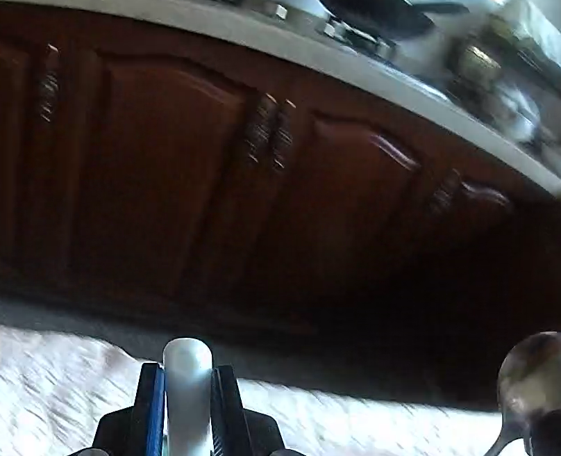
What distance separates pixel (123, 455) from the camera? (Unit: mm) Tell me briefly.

I'd say 74 millimetres.

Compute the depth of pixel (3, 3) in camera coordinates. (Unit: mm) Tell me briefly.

Roughly 553 millimetres from the viewpoint.

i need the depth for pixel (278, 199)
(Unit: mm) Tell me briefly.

879 millimetres.

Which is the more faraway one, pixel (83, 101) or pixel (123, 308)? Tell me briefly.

I'd go with pixel (123, 308).

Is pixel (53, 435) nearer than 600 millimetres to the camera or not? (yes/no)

yes

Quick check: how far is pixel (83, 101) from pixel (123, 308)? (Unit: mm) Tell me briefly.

My estimate is 523 millimetres.

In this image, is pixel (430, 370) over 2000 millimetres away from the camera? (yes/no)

no

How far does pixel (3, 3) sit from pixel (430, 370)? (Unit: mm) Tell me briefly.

Estimated: 1489 millimetres.

